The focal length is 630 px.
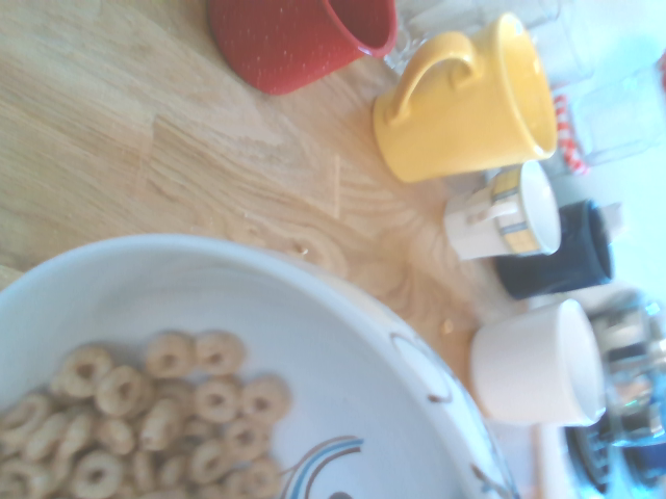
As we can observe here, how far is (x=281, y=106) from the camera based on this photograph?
401mm

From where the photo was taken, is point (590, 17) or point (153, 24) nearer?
point (153, 24)

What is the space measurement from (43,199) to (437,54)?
25.7 centimetres

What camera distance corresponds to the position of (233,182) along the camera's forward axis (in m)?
0.353

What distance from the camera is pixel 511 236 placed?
0.506m

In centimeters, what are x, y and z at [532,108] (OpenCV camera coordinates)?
(14.9, -10.2, 47.7)

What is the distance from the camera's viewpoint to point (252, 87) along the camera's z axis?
0.380 metres

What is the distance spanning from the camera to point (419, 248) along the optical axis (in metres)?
0.515

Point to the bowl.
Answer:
(343, 343)

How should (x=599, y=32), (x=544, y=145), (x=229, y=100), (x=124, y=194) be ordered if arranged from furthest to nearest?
(x=599, y=32), (x=544, y=145), (x=229, y=100), (x=124, y=194)

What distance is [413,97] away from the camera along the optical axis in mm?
447

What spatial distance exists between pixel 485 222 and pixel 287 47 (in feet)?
0.800

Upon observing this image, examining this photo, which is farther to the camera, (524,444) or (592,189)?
(592,189)

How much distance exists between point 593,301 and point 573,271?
9.13 inches

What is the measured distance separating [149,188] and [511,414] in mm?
350

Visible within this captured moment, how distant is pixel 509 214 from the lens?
0.497 meters

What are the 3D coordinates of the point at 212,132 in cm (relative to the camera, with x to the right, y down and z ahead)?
(-6.7, -6.1, 34.7)

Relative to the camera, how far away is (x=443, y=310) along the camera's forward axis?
52.8cm
